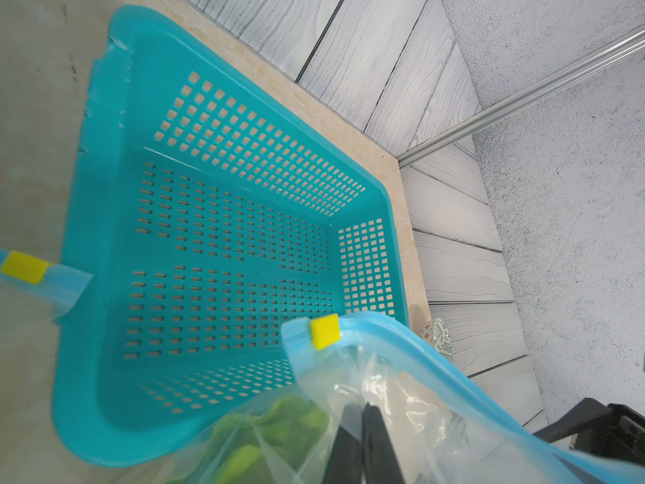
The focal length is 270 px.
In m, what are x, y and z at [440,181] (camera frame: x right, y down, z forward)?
(0.334, -0.159, 0.737)

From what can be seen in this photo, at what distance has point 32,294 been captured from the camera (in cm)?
12.4

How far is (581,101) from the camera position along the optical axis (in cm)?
56.7

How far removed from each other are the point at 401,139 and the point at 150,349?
69.7cm

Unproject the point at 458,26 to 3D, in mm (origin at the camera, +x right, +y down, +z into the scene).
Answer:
(240, -355, 469)

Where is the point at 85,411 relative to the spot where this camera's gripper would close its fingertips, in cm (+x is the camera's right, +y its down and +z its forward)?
(-11.1, 1.2, 3.2)

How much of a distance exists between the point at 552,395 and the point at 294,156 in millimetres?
765

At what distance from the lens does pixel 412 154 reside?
766 mm

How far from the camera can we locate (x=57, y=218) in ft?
0.718

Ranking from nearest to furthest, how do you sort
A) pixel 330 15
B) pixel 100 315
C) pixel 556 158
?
1. pixel 100 315
2. pixel 330 15
3. pixel 556 158

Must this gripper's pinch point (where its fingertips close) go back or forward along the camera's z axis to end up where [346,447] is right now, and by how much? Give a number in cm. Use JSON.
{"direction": "back", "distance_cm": 2.4}

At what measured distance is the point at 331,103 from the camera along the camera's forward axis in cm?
57.4

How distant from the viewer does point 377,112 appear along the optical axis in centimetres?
62.2

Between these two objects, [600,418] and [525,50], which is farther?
[525,50]

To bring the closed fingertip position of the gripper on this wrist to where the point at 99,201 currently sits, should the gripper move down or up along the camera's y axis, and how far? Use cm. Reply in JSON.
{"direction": "up", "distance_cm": 7.3}

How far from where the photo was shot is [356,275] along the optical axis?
0.419m

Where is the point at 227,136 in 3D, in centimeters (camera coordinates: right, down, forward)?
(-8.9, -9.4, 27.8)

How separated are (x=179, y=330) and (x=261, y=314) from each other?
3.41 inches

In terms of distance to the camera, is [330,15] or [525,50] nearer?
[330,15]

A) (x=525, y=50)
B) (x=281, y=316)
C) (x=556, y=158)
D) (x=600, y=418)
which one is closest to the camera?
(x=600, y=418)

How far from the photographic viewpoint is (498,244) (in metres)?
0.652

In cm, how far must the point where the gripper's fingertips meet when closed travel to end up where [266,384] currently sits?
16.9

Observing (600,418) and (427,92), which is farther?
(427,92)

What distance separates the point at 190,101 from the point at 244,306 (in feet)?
0.616

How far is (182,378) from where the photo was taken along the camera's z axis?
22.6cm

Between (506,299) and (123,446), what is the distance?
0.759 meters

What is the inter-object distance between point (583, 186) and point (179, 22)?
788mm
